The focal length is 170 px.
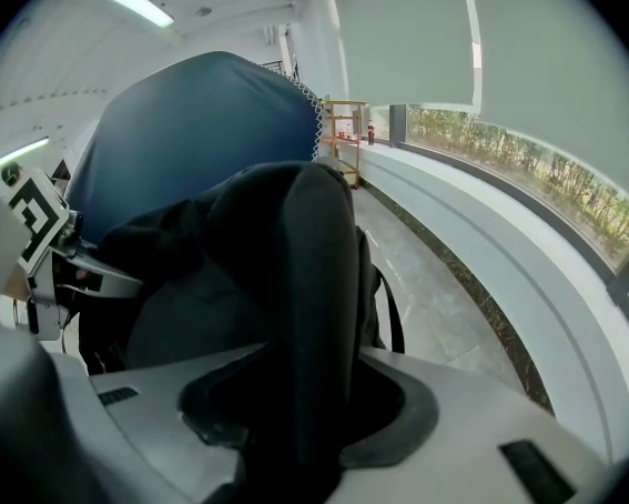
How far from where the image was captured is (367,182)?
4.844ft

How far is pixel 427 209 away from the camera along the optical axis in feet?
2.649

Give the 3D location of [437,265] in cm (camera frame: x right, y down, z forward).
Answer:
(63.7, 6.7, 75.6)

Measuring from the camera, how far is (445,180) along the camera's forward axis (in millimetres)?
631

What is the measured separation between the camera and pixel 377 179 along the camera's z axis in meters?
1.273

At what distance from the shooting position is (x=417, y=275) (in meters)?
0.739

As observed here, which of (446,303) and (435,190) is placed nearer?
(446,303)

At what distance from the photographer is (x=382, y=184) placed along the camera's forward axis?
123.8 centimetres

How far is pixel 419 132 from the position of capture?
1.075 m

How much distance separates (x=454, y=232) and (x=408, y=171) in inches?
17.67

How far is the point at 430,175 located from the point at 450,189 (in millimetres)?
144

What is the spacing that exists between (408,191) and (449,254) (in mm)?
455

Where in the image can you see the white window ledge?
(488,248)

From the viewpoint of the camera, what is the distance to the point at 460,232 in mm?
609

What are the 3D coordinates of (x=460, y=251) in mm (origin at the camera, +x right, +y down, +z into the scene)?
(669, -8, 629)

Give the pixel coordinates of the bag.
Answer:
[298,269]

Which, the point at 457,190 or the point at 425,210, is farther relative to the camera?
the point at 425,210

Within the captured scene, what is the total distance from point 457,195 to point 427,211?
233mm

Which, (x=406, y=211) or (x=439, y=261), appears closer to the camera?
(x=439, y=261)
